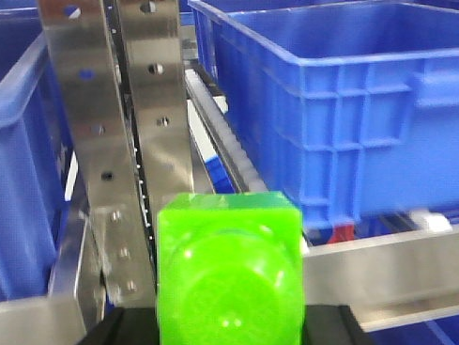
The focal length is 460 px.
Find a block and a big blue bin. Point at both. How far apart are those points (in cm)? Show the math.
Block: at (229, 283), depth ≈ 9.2 cm
Big blue bin: at (384, 104), depth ≈ 40.8 cm
Gap across the image ≈ 17.5 cm
Depth gap = 40.8 − 9.2 = 31.6 cm
Distance = √(gap across the image² + depth gap²) = √(17.5² + 31.6²) = 36.1 cm
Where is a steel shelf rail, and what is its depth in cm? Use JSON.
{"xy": [421, 268], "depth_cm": 46.4}
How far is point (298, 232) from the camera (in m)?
0.105
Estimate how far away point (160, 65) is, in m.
0.416
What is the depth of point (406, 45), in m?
0.728
